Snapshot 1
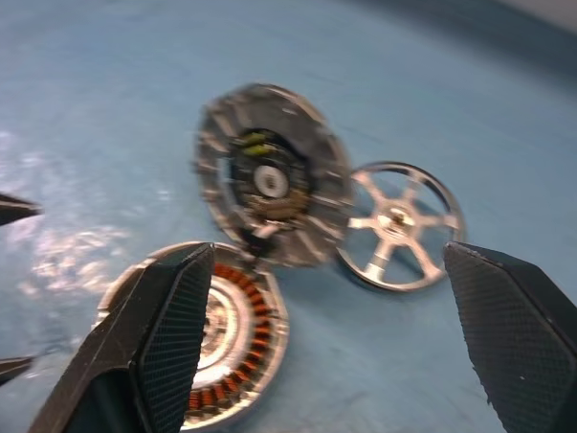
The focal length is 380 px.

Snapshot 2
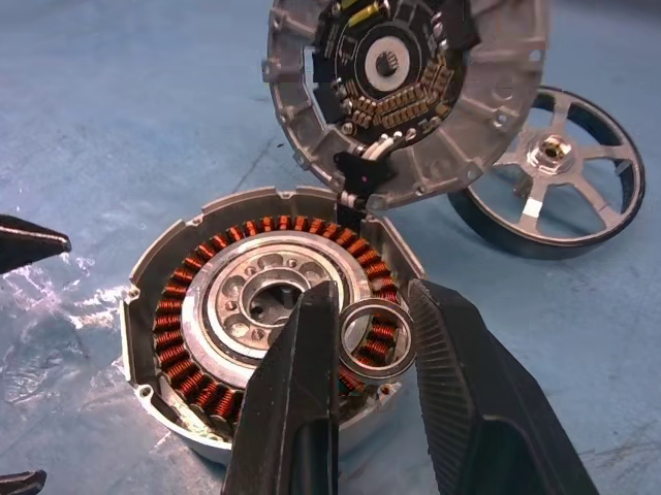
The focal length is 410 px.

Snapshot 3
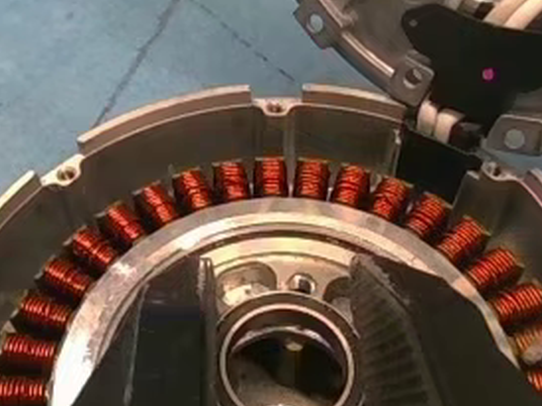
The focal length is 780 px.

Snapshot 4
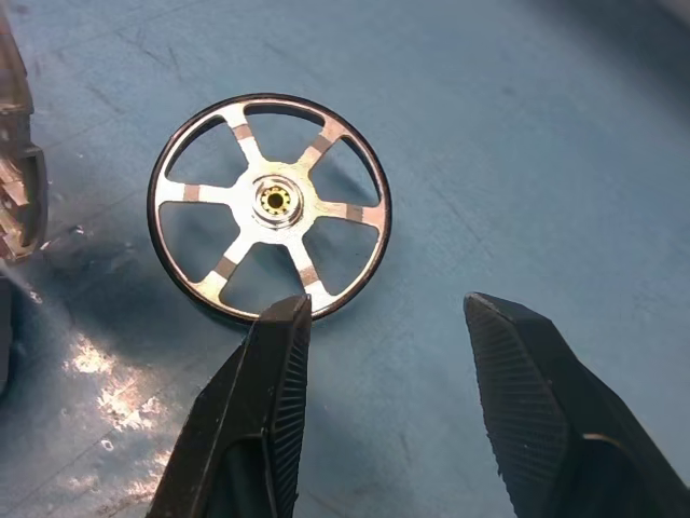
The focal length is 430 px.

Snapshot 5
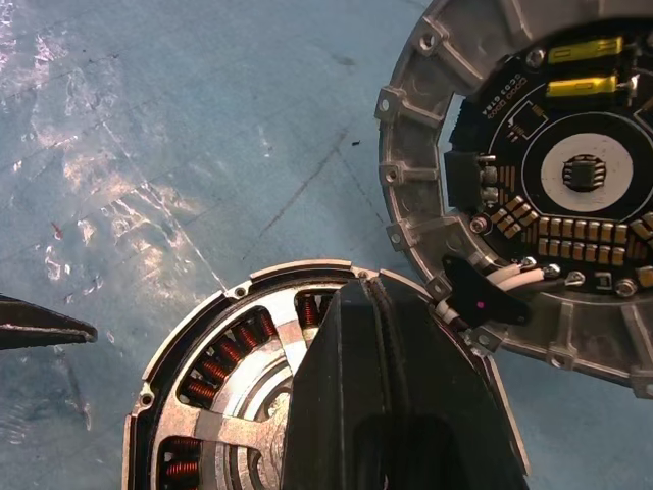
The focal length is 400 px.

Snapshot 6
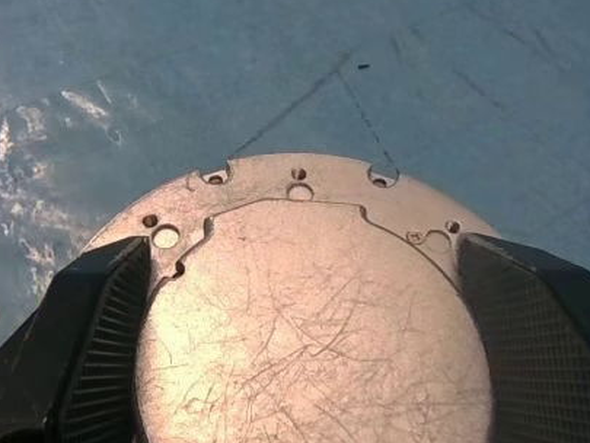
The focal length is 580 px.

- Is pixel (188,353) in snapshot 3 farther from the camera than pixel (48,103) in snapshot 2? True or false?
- false
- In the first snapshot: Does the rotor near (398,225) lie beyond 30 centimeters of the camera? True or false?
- false
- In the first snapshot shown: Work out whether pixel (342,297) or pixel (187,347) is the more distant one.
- pixel (342,297)
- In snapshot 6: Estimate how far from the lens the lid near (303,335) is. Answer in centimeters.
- roughly 9.3 centimeters
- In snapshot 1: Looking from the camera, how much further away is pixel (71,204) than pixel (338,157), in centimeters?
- roughly 10.8 centimeters
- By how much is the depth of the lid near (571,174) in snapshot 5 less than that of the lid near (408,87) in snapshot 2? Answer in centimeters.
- 4.8 centimeters
